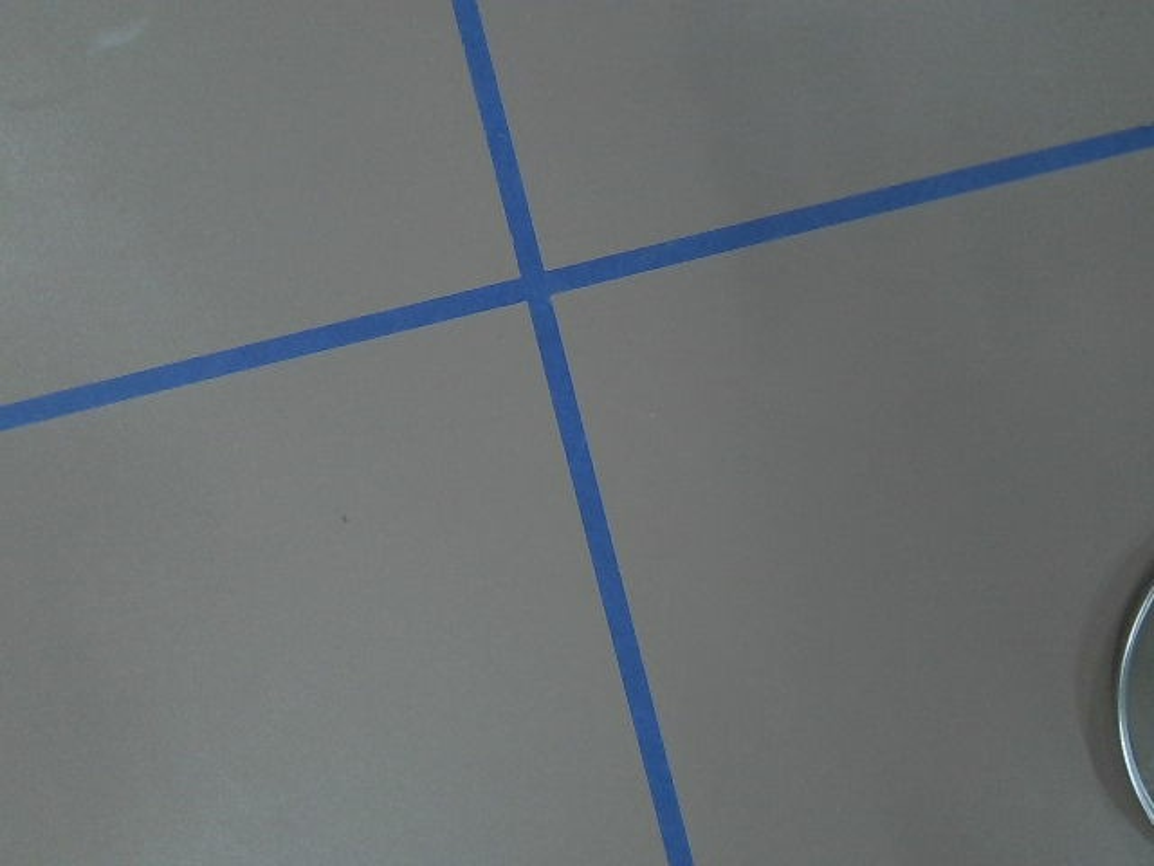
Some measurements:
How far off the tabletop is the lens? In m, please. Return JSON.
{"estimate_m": 0.35}
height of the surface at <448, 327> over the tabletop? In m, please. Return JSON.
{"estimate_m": 0.00}
